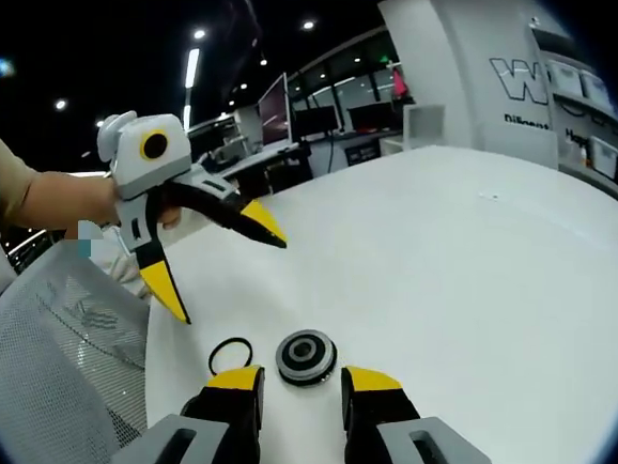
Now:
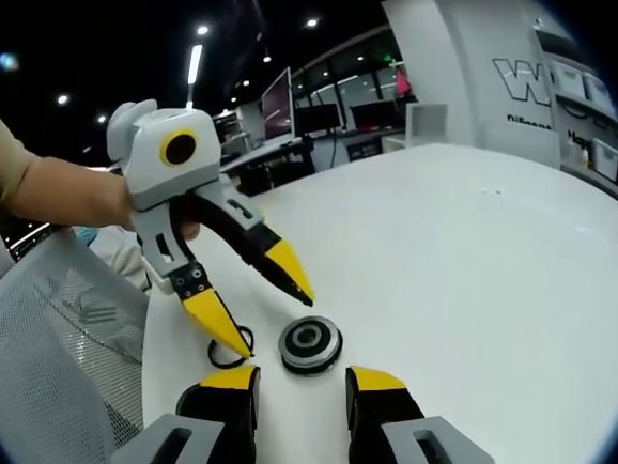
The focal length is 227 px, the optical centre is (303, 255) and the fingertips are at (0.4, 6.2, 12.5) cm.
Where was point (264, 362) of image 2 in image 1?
[266, 369]
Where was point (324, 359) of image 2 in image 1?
[319, 371]
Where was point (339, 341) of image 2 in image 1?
[333, 354]
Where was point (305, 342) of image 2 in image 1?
[301, 356]
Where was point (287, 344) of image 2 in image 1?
[283, 358]
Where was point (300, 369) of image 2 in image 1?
[297, 381]
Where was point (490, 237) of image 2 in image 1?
[486, 244]
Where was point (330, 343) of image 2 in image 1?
[325, 356]
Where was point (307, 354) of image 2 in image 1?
[303, 367]
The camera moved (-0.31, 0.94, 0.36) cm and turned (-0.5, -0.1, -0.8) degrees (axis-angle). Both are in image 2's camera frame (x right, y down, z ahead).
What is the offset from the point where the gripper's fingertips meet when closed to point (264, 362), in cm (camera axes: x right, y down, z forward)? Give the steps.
Match in image 1: (266, 369)
Lens distortion: too large to triangulate
Depth ≈ 15.4 cm
Right of the camera ≈ -2.9 cm
Down from the camera ≈ 8.0 cm
Offset = (right, down, depth) − fingertips = (-2.9, 8.0, 15.4) − (0.4, 6.2, 12.5) = (-3.3, 1.8, 2.9) cm
Between the fingers? no
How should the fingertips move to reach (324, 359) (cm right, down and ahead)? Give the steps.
Match in image 1: (319, 371)
Lens distortion: too large to triangulate
Depth ≈ 12.9 cm
Right of the camera ≈ 1.3 cm
Down from the camera ≈ 6.4 cm
Offset = (right, down, depth) − fingertips = (1.3, 6.4, 12.9) − (0.4, 6.2, 12.5) = (0.9, 0.2, 0.4) cm
Between the fingers? yes
